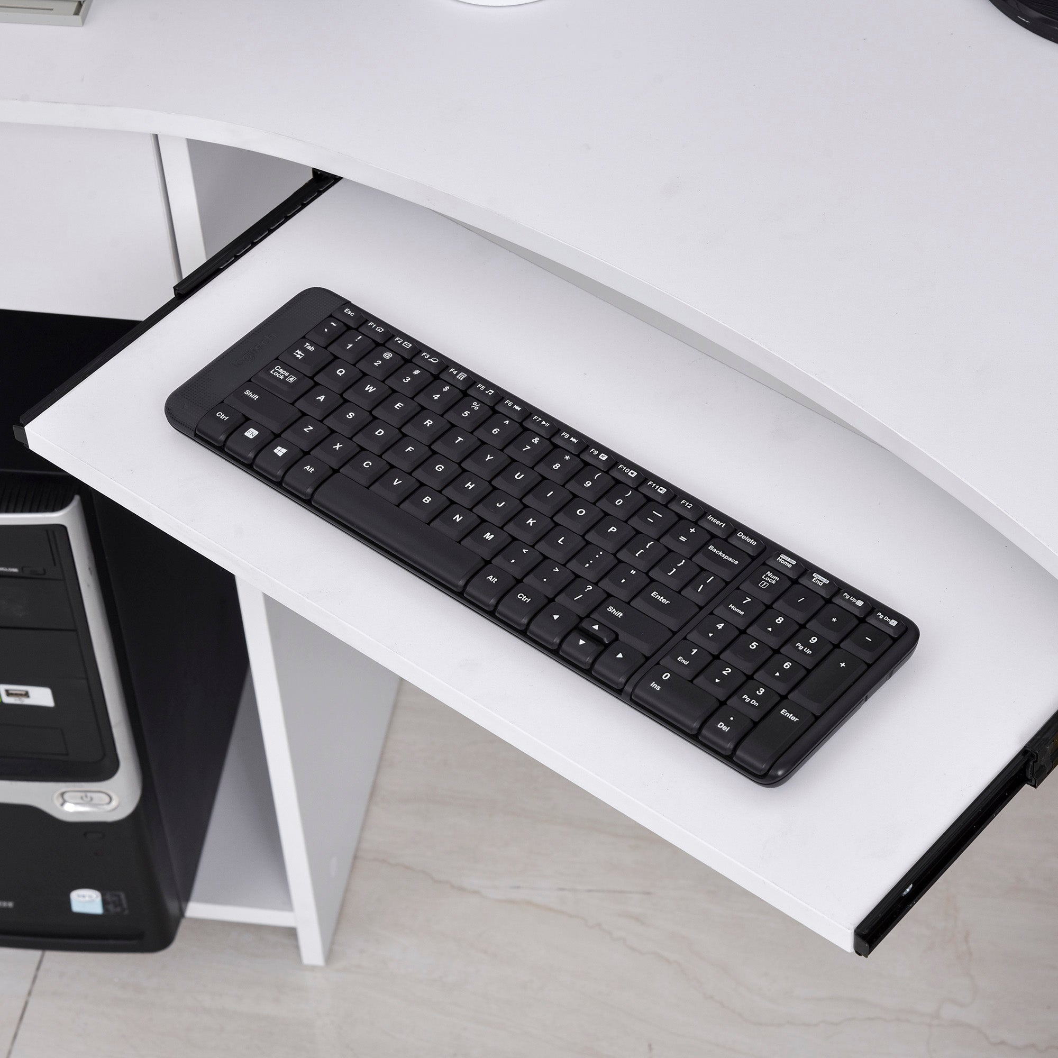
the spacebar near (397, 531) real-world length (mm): 85
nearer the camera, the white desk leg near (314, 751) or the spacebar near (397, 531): spacebar
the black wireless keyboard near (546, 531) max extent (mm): 358
